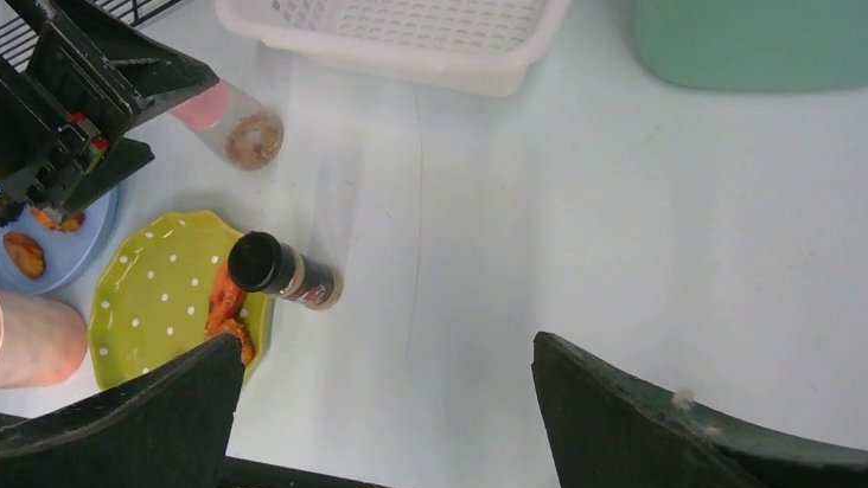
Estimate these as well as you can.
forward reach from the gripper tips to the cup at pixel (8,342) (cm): 15
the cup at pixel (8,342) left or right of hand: left
